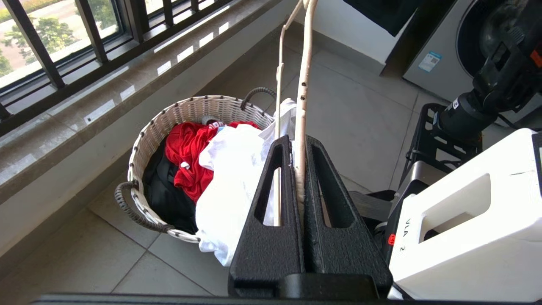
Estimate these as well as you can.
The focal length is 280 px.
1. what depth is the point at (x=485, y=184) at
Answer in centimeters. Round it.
Its depth is about 35 centimeters.
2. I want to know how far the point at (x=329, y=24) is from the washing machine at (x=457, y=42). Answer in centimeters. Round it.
That's roughly 62 centimeters.
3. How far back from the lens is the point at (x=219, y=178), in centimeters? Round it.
Roughly 56 centimeters from the viewpoint.
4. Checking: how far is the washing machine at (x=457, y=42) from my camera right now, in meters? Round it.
The camera is 1.22 meters from the washing machine at (x=457, y=42).
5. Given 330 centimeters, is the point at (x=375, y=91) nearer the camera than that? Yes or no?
yes
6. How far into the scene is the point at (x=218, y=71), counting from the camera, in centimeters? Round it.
I'd estimate 116 centimeters.
